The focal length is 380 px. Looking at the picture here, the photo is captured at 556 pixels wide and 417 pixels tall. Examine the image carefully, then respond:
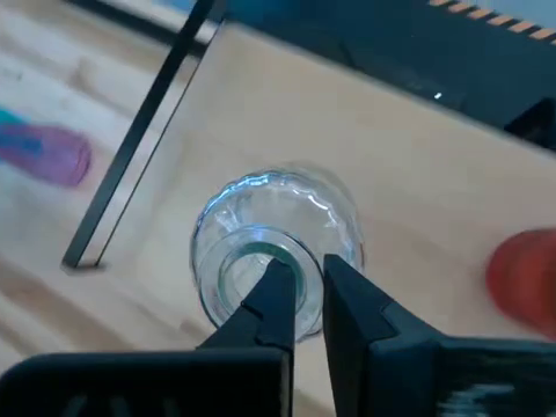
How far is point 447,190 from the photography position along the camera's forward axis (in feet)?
0.744

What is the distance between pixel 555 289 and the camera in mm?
146

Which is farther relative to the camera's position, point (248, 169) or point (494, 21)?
point (494, 21)

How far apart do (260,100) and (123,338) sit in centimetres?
32.0

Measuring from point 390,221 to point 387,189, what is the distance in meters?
0.020

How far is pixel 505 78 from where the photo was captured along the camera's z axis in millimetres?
1052

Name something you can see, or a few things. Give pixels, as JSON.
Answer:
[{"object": "clear glass vase", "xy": [275, 243]}]

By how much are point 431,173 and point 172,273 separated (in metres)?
0.182

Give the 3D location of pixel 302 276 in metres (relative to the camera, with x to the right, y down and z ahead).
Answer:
(0.007, 0.018, 0.101)

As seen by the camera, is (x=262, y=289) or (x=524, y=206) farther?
(x=524, y=206)

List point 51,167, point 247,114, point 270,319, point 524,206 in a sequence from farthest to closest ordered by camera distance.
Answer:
point 51,167
point 247,114
point 524,206
point 270,319

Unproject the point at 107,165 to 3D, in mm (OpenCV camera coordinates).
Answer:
(-205, -52, 445)

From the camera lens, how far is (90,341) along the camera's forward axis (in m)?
0.427

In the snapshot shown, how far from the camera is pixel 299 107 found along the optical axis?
0.250 m

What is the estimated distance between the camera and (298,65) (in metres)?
0.253

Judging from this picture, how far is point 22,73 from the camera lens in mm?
484

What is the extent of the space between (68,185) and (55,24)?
21.8 centimetres

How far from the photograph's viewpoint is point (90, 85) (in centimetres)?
46.1
